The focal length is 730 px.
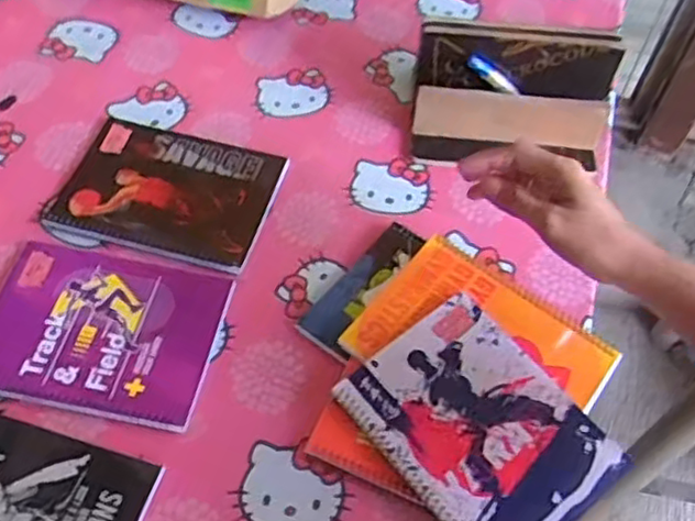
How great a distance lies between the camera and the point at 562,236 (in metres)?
0.53

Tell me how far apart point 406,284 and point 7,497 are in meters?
0.37

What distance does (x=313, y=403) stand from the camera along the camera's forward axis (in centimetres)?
61.2

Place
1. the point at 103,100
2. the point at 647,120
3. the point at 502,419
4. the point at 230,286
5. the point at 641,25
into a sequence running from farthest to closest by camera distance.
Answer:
1. the point at 647,120
2. the point at 641,25
3. the point at 103,100
4. the point at 230,286
5. the point at 502,419

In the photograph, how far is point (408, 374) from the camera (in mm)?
614

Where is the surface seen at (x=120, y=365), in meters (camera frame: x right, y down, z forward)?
(-0.191, 0.088, 0.619)

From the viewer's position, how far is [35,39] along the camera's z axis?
869 mm

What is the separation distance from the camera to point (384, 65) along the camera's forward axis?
34.61 inches

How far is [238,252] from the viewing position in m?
0.69

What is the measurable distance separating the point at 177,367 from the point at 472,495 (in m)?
0.26

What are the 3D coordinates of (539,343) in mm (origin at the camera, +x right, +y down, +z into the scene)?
(175, 76, 666)

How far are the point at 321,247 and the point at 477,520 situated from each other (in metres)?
0.29

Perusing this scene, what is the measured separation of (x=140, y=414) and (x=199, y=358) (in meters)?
0.07

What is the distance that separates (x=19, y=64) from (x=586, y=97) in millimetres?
626

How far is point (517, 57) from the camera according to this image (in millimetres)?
759

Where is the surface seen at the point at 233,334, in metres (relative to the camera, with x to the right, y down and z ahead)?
(-0.101, 0.066, 0.649)

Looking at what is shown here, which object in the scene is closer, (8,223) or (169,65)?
(8,223)

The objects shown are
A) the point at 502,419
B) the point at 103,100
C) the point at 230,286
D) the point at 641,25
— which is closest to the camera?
the point at 502,419

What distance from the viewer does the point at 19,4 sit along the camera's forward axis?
2.930 ft

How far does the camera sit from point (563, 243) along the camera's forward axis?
0.53 meters

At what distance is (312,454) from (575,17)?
0.76m

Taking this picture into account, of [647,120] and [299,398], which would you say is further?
[647,120]

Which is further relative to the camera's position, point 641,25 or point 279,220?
point 641,25
